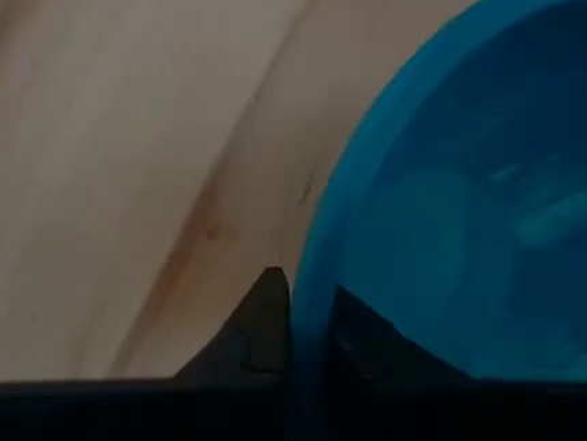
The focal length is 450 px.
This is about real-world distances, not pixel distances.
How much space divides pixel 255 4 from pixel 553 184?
0.351 ft

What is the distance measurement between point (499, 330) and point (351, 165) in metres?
0.08

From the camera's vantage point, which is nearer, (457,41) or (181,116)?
(457,41)

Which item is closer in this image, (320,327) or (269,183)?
(320,327)

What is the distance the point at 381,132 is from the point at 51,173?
0.10 m

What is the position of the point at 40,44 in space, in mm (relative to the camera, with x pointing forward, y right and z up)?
(129, -77, 54)

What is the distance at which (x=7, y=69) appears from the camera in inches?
5.03

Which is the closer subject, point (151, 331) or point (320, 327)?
point (320, 327)

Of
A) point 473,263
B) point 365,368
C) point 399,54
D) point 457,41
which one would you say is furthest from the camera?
point 399,54

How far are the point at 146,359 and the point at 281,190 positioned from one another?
0.237 feet

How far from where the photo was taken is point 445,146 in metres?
0.12

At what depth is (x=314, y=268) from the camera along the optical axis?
3.34 inches

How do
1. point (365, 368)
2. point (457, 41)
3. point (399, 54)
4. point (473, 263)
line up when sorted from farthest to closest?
point (399, 54) > point (473, 263) > point (457, 41) > point (365, 368)

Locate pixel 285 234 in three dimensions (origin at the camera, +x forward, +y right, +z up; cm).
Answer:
(15.2, -0.3, -0.5)

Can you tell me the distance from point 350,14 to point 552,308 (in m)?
0.11

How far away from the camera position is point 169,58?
0.455ft

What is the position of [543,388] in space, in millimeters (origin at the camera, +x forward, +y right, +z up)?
(38, 20, -14)

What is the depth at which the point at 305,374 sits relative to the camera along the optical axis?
0.270 ft

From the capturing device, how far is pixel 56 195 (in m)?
0.13

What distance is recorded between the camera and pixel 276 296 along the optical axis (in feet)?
0.29

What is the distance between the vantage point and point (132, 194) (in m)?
0.14

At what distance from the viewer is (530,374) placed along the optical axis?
13.7 cm

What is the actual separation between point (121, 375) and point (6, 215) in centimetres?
6.3
